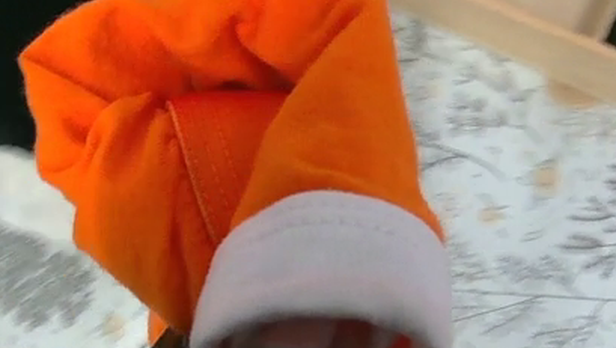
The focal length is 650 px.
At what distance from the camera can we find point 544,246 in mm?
414

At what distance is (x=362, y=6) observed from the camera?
0.359 ft

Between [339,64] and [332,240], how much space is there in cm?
3.0

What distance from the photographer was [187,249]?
0.343 ft

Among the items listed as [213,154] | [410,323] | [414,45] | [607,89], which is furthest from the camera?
[414,45]

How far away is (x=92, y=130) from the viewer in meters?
0.11

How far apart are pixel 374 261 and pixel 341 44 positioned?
0.04 meters

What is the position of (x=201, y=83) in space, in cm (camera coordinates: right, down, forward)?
(-1.9, -1.6, 11.6)

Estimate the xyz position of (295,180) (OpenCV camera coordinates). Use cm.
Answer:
(-0.2, 0.1, 9.3)

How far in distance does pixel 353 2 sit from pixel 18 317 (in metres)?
0.40

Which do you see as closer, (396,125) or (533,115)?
(396,125)

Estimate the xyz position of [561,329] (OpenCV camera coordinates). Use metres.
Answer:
(0.153, 0.095, 0.403)

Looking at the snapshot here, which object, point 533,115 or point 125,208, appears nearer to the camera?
point 125,208

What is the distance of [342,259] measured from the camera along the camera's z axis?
0.277 feet

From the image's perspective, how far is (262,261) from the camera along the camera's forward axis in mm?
86

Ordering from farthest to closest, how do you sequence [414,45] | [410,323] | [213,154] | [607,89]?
[414,45] → [607,89] → [213,154] → [410,323]

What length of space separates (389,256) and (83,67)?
0.06m

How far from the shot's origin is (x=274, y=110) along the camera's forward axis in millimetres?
111

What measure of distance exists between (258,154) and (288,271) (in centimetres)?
2.3

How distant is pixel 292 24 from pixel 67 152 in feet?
0.15

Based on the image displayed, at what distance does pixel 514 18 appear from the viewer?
394 millimetres

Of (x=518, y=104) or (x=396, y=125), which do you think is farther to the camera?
(x=518, y=104)

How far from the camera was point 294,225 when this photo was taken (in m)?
0.09
